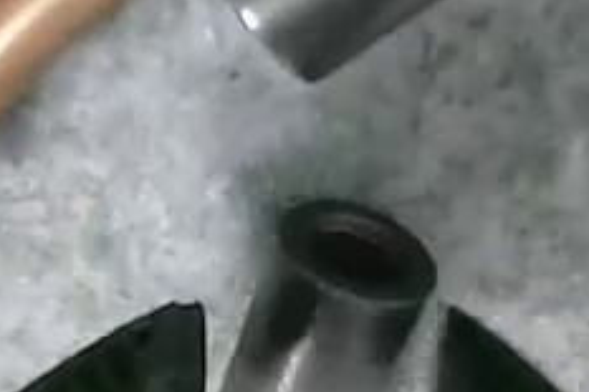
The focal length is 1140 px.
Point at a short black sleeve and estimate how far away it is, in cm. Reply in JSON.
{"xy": [314, 362], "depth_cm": 11.5}
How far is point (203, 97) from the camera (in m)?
0.12
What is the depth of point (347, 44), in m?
0.10
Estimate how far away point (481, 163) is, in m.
0.13
